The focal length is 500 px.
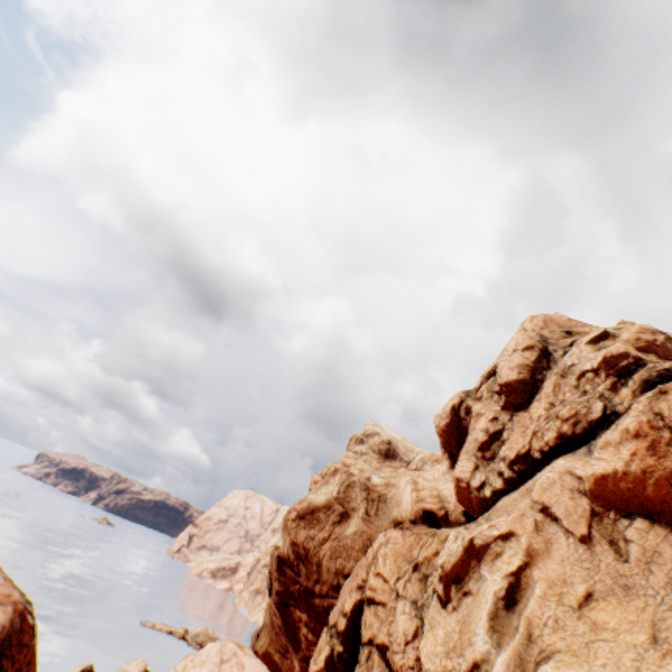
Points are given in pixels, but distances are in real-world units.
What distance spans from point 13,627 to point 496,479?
19782mm

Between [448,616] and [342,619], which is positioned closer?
[448,616]

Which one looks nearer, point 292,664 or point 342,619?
point 342,619

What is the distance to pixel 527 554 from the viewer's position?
1622cm

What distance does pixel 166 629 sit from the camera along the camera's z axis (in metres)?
82.6

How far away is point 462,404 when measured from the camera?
3058 cm

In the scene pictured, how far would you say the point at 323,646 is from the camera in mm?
21365

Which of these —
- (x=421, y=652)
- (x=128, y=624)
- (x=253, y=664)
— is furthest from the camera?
(x=128, y=624)

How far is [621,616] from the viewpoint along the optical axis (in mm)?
14703

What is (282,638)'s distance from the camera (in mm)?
35186

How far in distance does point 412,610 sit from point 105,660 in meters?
60.9

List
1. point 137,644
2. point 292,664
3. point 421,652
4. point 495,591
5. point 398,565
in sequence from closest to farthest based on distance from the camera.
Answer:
1. point 495,591
2. point 421,652
3. point 398,565
4. point 292,664
5. point 137,644

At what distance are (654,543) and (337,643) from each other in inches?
513

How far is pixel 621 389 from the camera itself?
2066cm

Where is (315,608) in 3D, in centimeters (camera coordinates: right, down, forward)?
(-118, 1745, 3266)

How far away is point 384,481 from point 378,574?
1193 centimetres

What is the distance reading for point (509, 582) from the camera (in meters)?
15.8

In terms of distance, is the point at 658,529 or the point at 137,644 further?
the point at 137,644

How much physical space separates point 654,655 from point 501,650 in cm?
397

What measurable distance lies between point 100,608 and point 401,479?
73.2 meters

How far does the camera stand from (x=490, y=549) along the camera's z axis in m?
16.8

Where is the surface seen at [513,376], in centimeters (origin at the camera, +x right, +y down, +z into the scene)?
(823, 187, 2277)

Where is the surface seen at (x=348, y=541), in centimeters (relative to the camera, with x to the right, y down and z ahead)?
(90, 1292, 3182)
